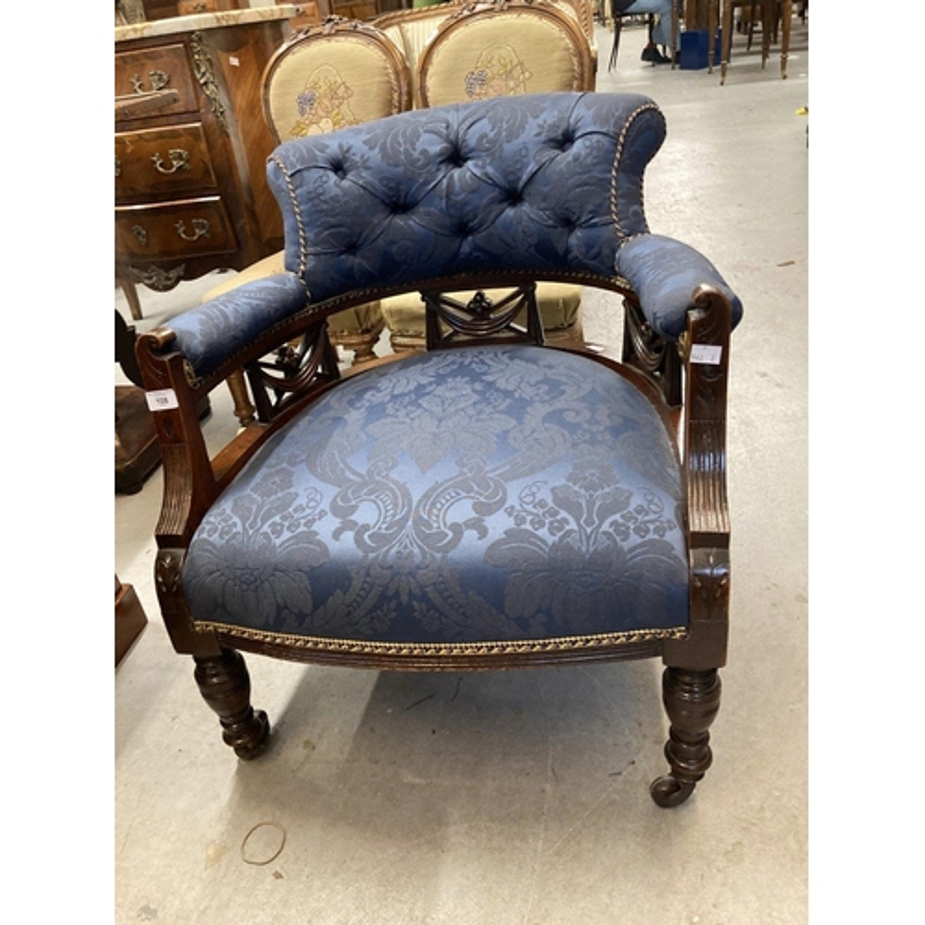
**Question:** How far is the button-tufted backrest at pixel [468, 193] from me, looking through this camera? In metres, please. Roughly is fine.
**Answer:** Depth: 1.4 metres.

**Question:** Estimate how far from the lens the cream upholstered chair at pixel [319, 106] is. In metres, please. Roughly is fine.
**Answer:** I'd say 2.0 metres.

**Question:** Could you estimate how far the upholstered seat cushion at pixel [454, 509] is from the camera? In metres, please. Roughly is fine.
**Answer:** That's 1.2 metres.

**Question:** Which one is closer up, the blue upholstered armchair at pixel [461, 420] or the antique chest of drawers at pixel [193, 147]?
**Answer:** The blue upholstered armchair, it seems.

